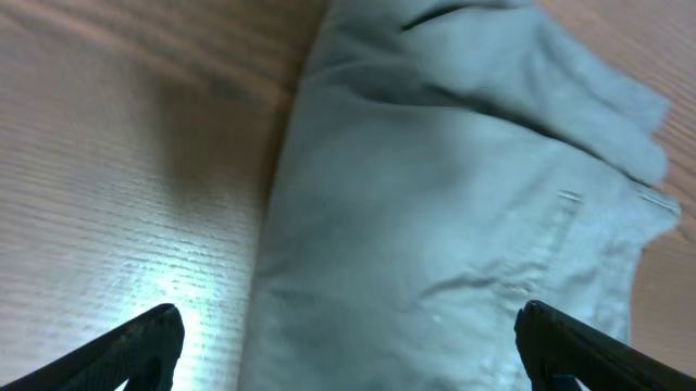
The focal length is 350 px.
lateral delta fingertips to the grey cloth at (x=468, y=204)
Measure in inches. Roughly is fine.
right by 3 inches

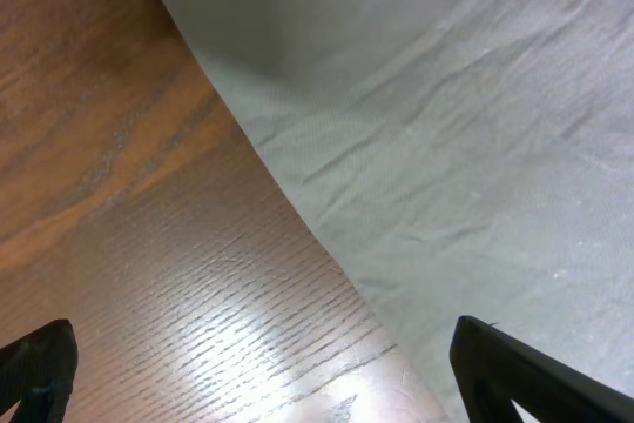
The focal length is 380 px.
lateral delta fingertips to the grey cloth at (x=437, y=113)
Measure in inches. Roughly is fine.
right by 3 inches

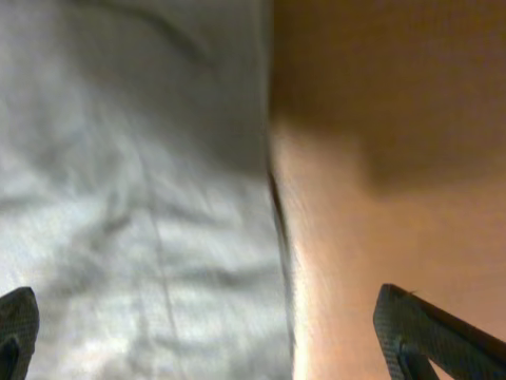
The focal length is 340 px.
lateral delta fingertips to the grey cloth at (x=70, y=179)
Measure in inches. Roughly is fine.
left by 2 inches

